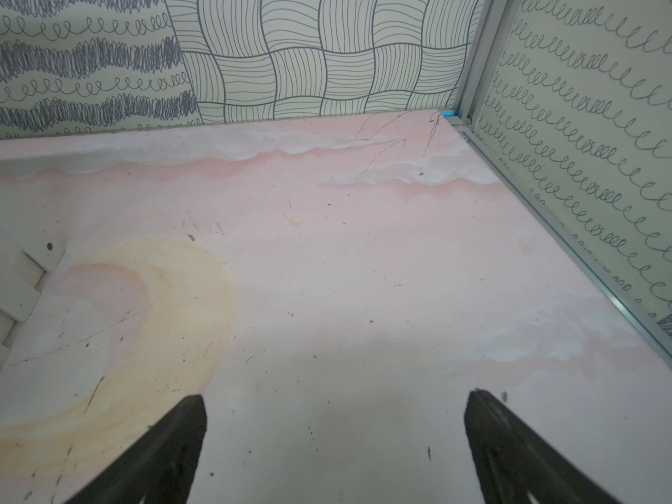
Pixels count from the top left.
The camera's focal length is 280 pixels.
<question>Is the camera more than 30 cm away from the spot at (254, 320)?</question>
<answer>no</answer>
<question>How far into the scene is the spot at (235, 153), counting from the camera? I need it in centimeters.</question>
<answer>32.1 cm</answer>
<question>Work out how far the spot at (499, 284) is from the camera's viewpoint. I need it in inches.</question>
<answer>8.5 in</answer>
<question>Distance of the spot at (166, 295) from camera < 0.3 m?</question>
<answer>yes</answer>
